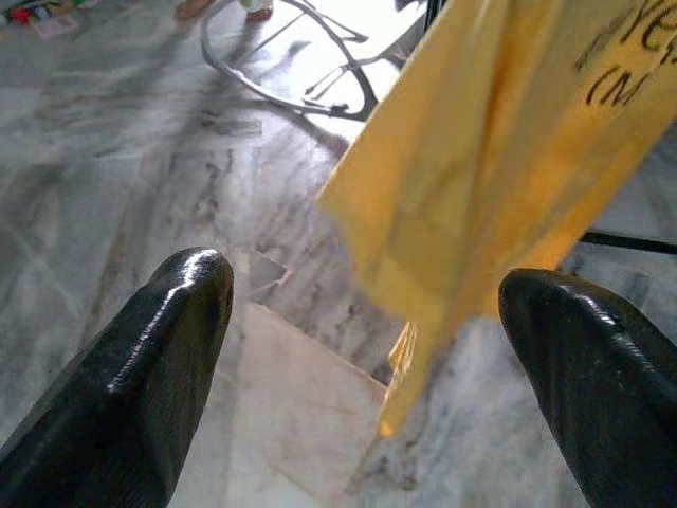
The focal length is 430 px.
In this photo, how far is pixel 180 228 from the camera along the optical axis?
3.033 ft

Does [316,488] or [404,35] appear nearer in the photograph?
[316,488]

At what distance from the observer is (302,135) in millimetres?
1085

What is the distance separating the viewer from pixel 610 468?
6.4 cm

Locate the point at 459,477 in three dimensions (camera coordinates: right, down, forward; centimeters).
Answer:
(18.3, 34.2, 65.3)

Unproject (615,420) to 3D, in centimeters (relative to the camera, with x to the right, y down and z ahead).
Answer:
(4.2, 2.5, 6.4)

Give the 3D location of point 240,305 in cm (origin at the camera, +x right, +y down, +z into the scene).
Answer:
(-19.6, 9.4, 82.1)

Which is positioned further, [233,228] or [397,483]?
[233,228]

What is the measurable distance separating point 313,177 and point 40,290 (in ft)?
2.031

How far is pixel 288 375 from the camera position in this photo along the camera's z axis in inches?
29.43

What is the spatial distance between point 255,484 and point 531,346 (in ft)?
2.226

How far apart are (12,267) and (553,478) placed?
1090 mm

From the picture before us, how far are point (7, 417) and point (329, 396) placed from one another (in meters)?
0.548

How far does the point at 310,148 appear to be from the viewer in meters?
1.058

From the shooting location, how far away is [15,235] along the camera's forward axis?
918mm

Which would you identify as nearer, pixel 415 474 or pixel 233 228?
pixel 415 474

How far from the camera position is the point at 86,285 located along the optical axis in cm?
85.2

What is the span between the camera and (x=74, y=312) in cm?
82.3

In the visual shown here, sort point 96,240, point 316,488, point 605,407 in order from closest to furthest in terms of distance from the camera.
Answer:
point 605,407
point 316,488
point 96,240

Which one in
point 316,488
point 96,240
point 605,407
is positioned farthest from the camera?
point 96,240

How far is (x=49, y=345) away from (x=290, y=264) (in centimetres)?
47.7

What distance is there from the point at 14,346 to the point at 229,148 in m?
0.615

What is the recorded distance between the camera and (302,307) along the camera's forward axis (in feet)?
2.690
